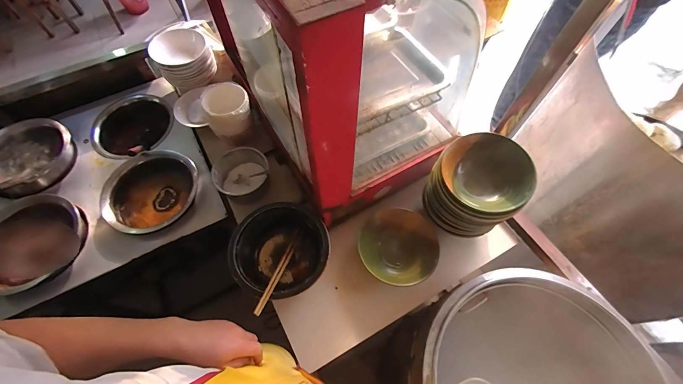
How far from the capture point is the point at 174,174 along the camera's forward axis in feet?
3.286

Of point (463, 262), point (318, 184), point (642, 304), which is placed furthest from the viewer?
point (642, 304)

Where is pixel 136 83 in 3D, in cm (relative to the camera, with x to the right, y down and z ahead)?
(-77.5, -41.1, 115.8)

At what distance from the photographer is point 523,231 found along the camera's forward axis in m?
0.851

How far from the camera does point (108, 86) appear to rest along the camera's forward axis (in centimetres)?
112.8

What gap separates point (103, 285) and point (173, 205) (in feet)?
1.664

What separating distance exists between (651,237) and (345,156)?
2.830 ft

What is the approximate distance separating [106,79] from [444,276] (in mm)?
1317

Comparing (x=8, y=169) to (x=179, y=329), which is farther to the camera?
(x=8, y=169)

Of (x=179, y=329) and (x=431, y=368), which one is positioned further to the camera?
(x=431, y=368)

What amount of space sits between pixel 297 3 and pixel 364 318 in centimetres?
66.1

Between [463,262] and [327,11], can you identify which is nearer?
[327,11]

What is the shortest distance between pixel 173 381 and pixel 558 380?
0.833 meters

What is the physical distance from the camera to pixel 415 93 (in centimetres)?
57.8

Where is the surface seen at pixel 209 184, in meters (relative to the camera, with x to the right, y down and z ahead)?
(-0.410, -0.025, 0.952)

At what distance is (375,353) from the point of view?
1.312 m

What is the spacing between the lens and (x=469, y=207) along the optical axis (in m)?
0.664

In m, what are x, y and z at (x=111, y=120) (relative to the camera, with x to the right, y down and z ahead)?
(-0.831, -0.258, 1.108)

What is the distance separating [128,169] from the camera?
3.131 feet

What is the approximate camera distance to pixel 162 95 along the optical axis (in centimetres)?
120.5

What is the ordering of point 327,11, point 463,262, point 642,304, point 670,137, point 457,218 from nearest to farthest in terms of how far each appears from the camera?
point 327,11, point 457,218, point 463,262, point 642,304, point 670,137

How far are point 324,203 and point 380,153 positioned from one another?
205 millimetres

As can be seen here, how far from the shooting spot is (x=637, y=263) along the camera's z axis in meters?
0.891
